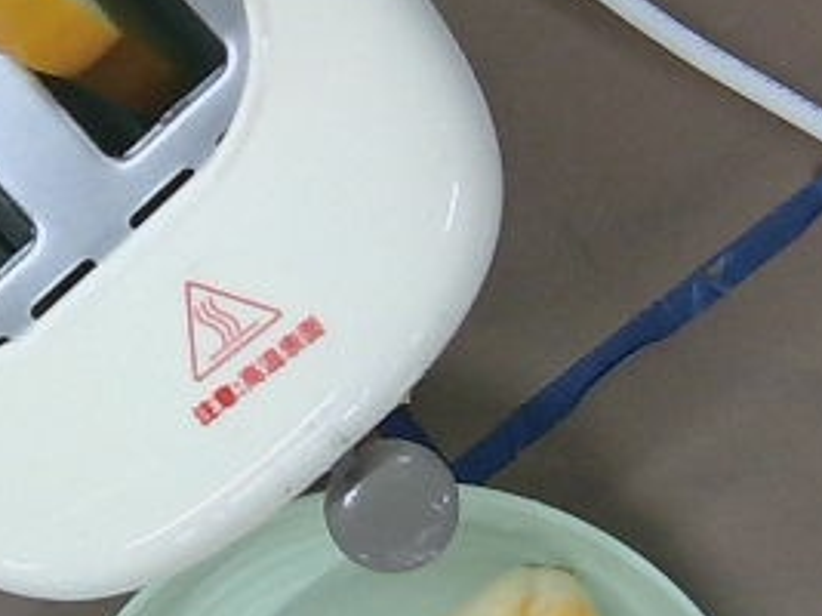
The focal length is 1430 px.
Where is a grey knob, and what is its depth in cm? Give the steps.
Location: (392, 506)
Edges: (334, 544), (447, 469)
Size in the image = sqrt((447 - 334)**2 + (544 - 469)**2) = 136 px
Physical size ~ 2.4 cm
Depth = focal length * physical size / size in the image = 1430 * 2.4 / 136 = 25.2 cm
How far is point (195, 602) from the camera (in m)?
0.386
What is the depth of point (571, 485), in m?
0.390
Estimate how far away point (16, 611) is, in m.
0.400
